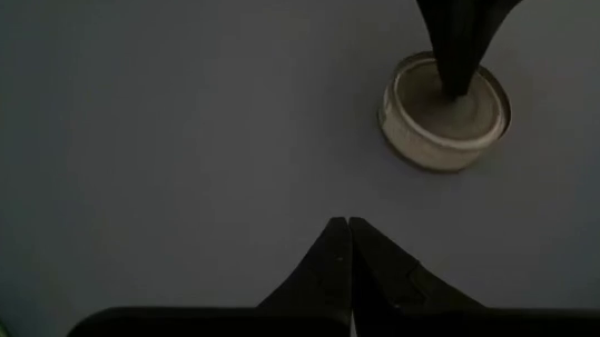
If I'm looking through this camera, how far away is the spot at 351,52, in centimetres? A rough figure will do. That's 30 cm.
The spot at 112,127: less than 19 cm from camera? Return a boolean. false
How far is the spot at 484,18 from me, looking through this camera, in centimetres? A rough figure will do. Around 21 cm.
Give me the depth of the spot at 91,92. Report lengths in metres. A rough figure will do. The camera is 0.26 m from the spot at 91,92.
